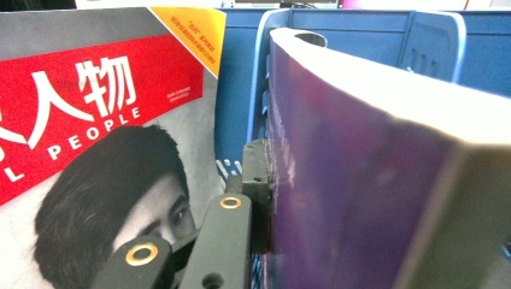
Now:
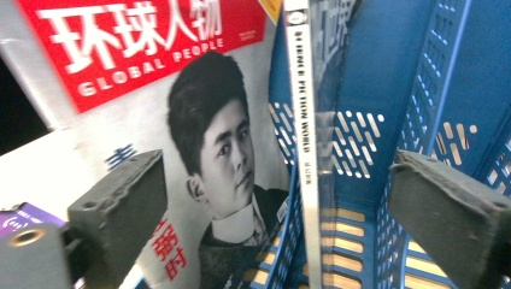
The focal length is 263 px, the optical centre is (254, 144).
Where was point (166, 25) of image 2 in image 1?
[30, 114]
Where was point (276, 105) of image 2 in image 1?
[226, 162]
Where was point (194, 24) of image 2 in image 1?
[87, 99]
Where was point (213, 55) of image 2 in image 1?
[126, 132]
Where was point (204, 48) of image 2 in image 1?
[107, 127]
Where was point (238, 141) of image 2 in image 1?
[171, 227]
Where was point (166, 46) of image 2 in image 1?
[29, 143]
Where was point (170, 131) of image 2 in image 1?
[39, 270]
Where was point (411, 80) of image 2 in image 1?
hidden
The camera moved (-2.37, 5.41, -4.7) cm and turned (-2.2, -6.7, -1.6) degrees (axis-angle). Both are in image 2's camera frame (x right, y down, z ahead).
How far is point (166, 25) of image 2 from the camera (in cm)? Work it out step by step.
In image 1: (30, 114)
Lens distortion: small
Corrected for the turn = (30, 114) rotated by (2.2, 6.7, 1.6) degrees = (78, 101)
Disparity in x = 78 − 166 = -88 px
Pixels from centre = 78 − 254 = -176 px
Depth = (focal length × move right − pixels from centre × move ahead) ÷ disparity = (263 × (-2.37) − (-176) × (-4.7)) ÷ (-88) = (-623.31 − 827.2) ÷ (-88) = -1450.51 ÷ (-88) = 16.5 cm
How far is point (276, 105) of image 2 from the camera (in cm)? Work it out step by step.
In image 1: (226, 162)
Lens distortion: small
Corrected for the turn = (226, 162) rotated by (2.2, 6.7, 1.6) degrees = (257, 151)
Disparity in y = 151 − 105 = 46 px
Pixels from centre = 151 − 144 = 7 px
Depth = (focal length × move down − pixels from centre × move ahead) ÷ disparity = (263 × 5.41 − 7 × (-4.7)) ÷ 46 = (1422.83 − (-32.9)) ÷ 46 = 1455.73 ÷ 46 = 31.6 cm
